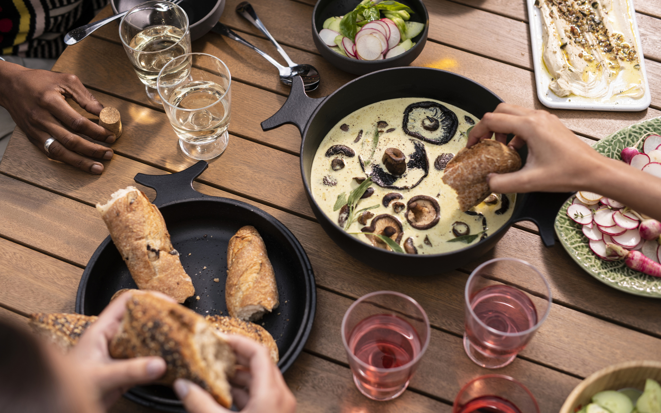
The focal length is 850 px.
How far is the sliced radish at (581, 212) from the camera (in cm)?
98.1
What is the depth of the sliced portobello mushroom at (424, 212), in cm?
99.3
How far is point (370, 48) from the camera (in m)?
1.086
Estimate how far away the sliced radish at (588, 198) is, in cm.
98.5
